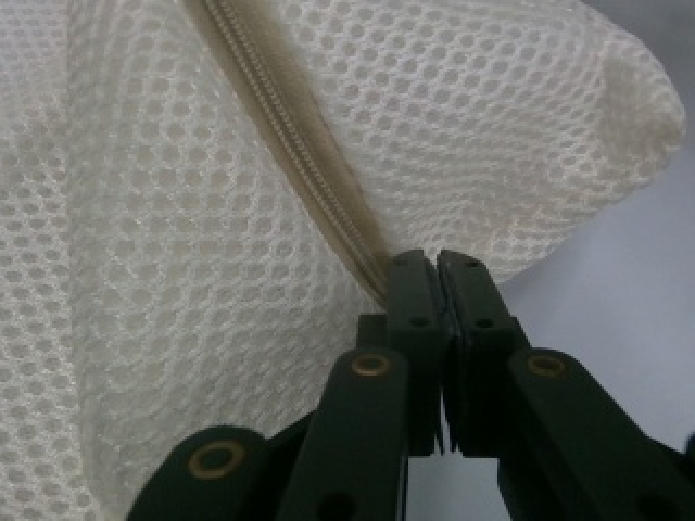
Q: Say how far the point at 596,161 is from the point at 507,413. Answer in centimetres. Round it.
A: 9 centimetres.
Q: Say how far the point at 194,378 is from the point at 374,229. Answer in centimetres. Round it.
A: 5 centimetres.
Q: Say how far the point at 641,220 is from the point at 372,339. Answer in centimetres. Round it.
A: 14 centimetres.
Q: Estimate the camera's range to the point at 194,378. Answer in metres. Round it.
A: 0.09 metres.
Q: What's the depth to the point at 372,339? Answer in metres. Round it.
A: 0.09 metres.
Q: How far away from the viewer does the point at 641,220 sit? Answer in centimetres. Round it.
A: 17 centimetres.
